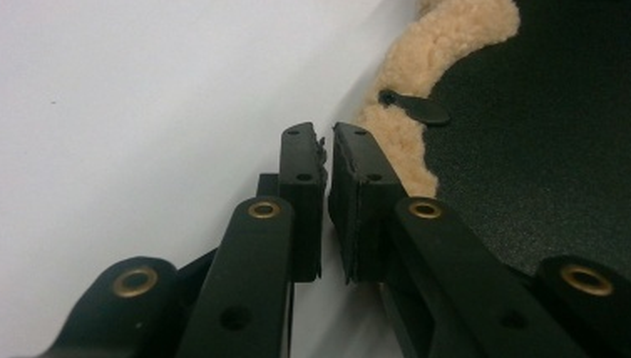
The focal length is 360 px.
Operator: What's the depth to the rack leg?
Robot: This photo doesn't show any rack leg.
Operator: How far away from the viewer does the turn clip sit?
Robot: Somewhere near 12.4 cm.
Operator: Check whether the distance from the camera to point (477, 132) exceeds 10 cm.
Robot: Yes.
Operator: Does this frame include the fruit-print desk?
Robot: No.
